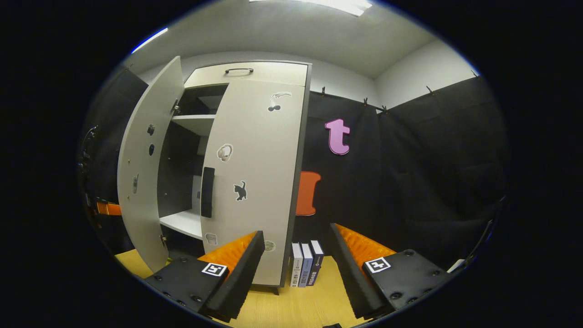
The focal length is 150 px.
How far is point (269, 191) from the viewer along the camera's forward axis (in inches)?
14.67

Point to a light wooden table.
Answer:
(291, 310)

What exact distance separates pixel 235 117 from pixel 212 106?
1.376 feet

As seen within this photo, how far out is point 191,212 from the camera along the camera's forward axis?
0.574 m

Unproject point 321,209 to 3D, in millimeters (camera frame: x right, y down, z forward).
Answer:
(190, 308, 893)

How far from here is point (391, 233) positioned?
0.740 metres

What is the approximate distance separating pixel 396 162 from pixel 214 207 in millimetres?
1116

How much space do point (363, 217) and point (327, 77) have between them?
71.01 inches

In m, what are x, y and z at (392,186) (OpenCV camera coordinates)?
(0.721, 0.156, 0.857)

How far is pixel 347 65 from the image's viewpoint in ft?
5.018

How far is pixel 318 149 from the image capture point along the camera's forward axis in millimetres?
944

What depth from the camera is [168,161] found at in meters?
0.422

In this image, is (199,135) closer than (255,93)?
No

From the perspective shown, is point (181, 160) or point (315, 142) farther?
point (315, 142)

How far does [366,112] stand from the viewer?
1051 mm

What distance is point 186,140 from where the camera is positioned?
54.1 cm

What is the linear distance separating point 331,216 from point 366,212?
28.4 centimetres

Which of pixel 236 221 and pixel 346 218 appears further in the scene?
pixel 346 218
